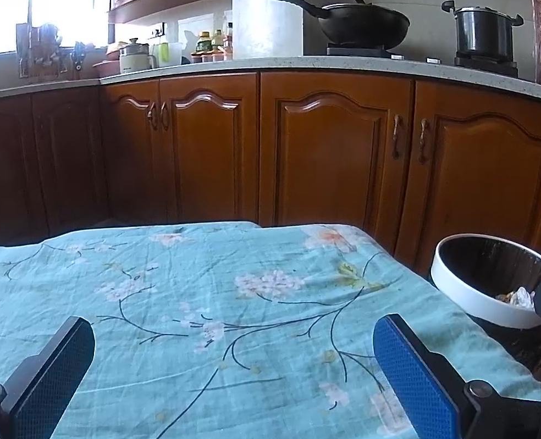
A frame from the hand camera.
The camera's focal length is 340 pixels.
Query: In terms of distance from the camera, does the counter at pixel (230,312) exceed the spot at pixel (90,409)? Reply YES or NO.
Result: YES
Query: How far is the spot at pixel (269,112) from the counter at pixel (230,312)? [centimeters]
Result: Best guess: 79.0 centimeters.
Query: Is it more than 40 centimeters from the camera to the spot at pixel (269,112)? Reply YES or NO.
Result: YES
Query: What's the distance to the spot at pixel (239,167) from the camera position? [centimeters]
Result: Roughly 111.4 centimeters.
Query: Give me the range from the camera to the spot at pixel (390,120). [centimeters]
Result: The depth is 81.5 centimeters.
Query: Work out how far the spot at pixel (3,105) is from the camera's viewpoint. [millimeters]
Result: 1017 millimeters.
